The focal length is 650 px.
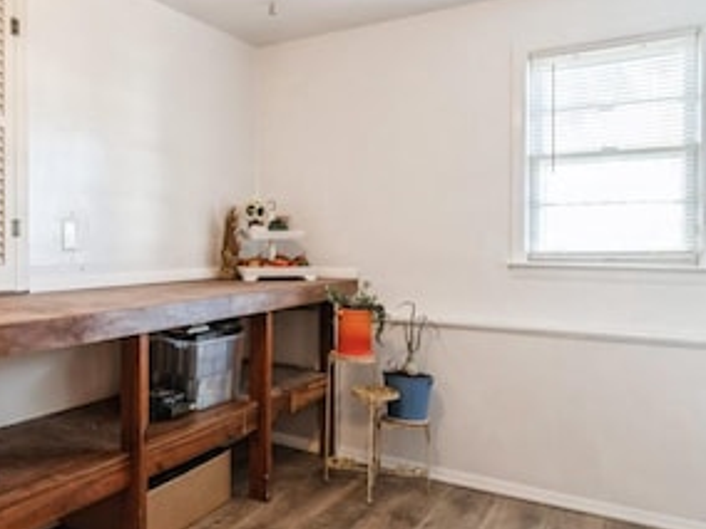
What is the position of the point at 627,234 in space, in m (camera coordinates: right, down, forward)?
(1.19, -0.15, 3.40)

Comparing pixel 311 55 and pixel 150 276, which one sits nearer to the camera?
pixel 150 276

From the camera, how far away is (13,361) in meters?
2.37

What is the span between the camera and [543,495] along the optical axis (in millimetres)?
3452

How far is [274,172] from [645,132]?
1886 millimetres

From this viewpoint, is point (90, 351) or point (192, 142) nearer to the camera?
point (90, 351)

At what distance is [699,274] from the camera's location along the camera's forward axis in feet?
10.7

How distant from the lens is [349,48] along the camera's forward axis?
3.79m

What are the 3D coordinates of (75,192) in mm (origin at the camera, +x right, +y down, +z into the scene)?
(-1236, -323, 2671)

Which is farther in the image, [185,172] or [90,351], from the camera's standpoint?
[185,172]

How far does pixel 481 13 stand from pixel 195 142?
1.61 meters

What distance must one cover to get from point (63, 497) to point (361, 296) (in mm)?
2036

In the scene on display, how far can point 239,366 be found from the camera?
10.0 ft

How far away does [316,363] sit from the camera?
388cm

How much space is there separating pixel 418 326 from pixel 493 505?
0.91m

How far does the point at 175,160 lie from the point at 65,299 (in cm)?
125

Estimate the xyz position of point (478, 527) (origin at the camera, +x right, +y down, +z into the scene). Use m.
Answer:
(0.49, 1.13, 3.07)

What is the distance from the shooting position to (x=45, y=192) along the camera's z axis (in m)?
2.51

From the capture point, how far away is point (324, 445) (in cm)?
366

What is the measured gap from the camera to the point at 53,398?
256cm

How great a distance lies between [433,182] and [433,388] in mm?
1085
